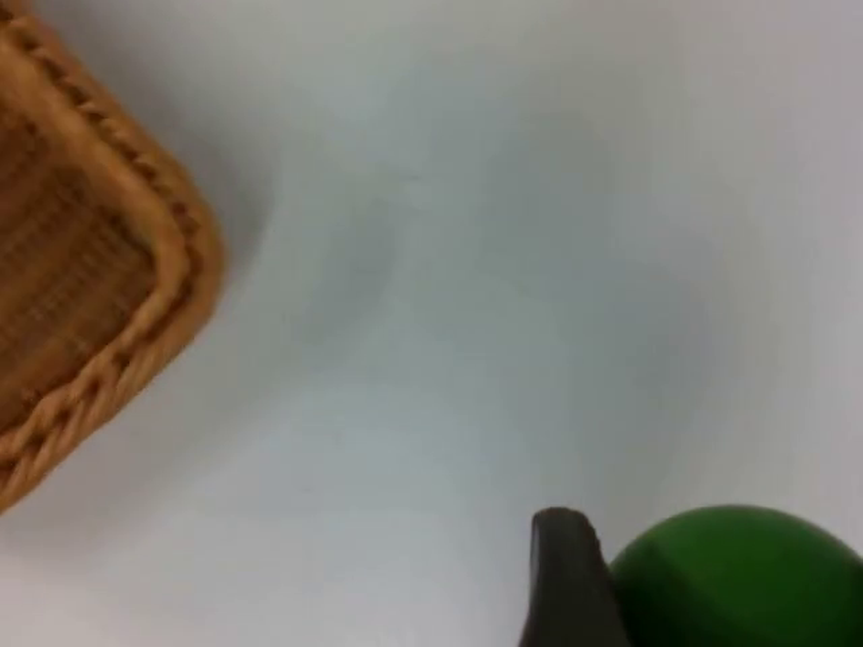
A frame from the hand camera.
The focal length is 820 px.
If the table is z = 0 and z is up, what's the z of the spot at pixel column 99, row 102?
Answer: It's 6.6 cm up.
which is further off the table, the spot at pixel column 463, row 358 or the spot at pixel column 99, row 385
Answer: It's the spot at pixel column 99, row 385.
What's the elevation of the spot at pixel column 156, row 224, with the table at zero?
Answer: It's 6.6 cm up.
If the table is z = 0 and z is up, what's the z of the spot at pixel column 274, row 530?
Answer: It's 0.0 cm up.
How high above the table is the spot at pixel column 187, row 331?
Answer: Its height is 6.1 cm.
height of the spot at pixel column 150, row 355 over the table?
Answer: Its height is 6.4 cm.
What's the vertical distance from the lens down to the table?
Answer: The camera is at 30.8 cm.
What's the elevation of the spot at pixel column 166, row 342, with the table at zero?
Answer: It's 6.3 cm up.
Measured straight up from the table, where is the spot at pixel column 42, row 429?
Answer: Its height is 6.3 cm.
